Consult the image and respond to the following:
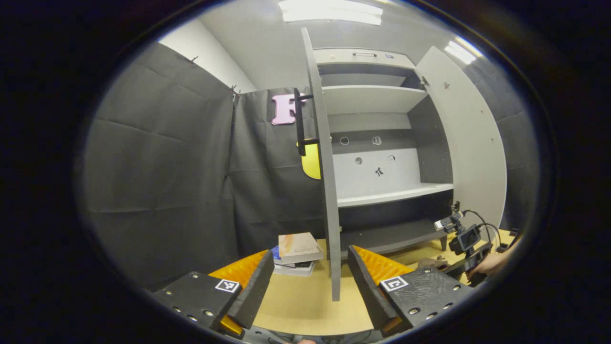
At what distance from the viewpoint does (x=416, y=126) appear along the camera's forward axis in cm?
62.9

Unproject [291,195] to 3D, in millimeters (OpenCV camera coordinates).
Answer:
(-98, 160, 1025)

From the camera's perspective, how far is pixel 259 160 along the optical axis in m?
1.045

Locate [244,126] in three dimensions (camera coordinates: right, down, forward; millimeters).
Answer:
(-485, -429, 1079)

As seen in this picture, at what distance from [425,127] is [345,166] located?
19.08 inches

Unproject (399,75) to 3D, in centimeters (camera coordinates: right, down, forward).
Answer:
(49.1, -59.1, 52.1)

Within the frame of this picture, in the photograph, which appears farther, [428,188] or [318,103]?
[428,188]

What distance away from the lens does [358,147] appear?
0.731 m

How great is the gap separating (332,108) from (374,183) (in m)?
0.477

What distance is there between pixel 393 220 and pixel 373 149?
16.85 inches

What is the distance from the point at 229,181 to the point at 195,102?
2.314 ft

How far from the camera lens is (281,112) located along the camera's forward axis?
110.5cm

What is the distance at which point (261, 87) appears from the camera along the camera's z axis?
97.40 inches

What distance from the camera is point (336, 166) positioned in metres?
0.746

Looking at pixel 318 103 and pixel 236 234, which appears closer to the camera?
pixel 318 103

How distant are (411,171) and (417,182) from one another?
0.279ft

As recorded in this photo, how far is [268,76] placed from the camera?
214.8 centimetres

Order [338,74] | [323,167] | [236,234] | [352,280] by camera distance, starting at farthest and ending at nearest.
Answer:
[236,234]
[338,74]
[352,280]
[323,167]

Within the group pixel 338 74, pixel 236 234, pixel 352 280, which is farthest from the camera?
pixel 236 234

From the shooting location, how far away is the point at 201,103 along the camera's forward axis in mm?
771

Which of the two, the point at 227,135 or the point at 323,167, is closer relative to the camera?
the point at 323,167

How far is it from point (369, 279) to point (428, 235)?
563mm

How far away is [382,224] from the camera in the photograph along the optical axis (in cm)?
64.0
